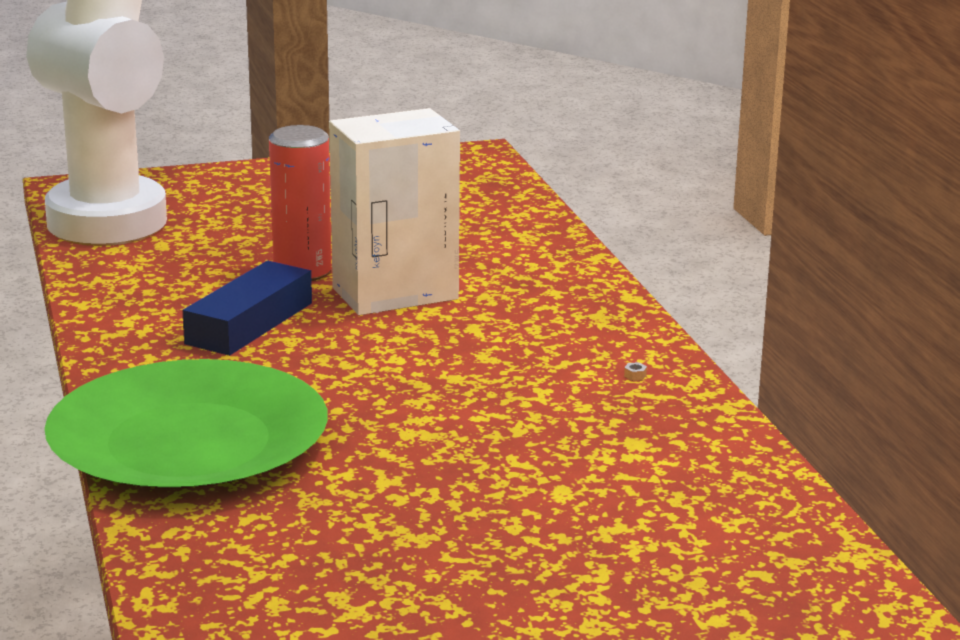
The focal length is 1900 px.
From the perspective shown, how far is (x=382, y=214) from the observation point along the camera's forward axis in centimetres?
162.1

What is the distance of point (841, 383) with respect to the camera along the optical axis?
2.115 meters

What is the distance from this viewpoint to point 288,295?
1.635 meters

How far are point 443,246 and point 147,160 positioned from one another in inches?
95.50

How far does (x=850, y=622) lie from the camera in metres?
1.215

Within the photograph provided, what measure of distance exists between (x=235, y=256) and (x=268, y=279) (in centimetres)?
14.1

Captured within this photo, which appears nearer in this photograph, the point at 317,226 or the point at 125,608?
the point at 125,608

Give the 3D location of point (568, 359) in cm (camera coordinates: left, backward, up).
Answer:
(-7.3, -157.3, -3.3)

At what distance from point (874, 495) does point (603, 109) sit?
2370mm

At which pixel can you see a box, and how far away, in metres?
(395, 210), 1.625 metres

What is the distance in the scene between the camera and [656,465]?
55.35 inches

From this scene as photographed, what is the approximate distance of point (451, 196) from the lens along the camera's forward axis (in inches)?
64.66

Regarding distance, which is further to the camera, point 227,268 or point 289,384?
point 227,268

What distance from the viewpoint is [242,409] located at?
1.473 meters

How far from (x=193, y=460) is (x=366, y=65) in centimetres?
332.0

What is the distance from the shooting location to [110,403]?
146.4 cm

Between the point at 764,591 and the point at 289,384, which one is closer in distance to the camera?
the point at 764,591

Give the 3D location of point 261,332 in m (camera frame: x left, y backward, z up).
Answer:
(0.185, -1.608, -0.011)

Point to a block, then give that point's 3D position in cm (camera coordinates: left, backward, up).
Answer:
(247, 307), at (19.4, -158.5, 1.0)
